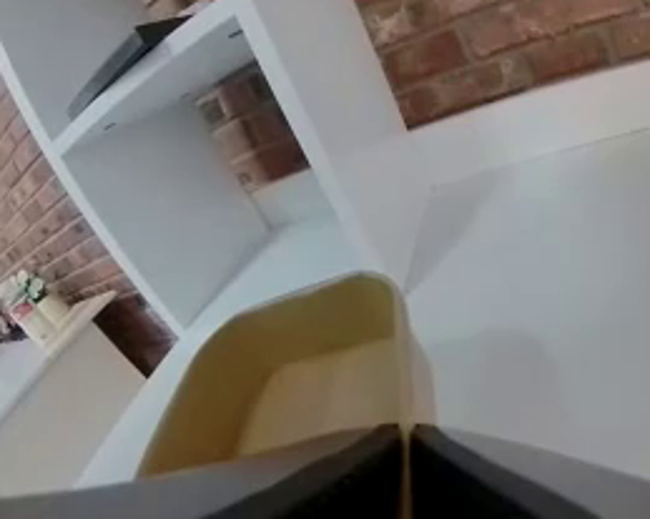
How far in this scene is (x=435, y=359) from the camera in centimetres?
24.5

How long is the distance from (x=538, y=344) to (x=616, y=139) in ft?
1.02

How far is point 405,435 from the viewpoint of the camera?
0.11 m

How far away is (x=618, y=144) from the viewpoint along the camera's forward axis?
1.084ft

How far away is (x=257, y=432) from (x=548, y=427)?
5.78 inches

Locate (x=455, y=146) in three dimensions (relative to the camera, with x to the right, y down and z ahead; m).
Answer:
(0.159, -0.141, 0.433)

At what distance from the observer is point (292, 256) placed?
0.47 meters

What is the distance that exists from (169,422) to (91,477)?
25.2cm

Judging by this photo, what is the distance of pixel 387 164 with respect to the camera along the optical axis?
0.35 m

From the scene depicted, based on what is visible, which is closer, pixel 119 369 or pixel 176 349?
pixel 176 349

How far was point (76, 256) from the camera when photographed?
99.8 centimetres

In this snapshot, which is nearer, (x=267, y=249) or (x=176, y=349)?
(x=176, y=349)

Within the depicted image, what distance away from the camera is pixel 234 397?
180 millimetres

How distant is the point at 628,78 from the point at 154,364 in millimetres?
1354

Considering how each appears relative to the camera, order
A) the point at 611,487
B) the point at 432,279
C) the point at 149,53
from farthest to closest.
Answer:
the point at 432,279, the point at 149,53, the point at 611,487

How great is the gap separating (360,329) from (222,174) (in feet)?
1.45

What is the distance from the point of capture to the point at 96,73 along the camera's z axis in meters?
0.27

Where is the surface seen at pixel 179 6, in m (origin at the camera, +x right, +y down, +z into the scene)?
(-0.245, -0.392, 0.524)

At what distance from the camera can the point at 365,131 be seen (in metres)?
0.32

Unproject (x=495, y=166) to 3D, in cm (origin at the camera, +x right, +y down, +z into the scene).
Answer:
(20.9, -11.6, 42.5)

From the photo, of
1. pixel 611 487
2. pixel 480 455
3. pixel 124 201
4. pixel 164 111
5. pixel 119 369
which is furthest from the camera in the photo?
pixel 119 369

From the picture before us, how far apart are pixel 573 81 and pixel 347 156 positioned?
293mm
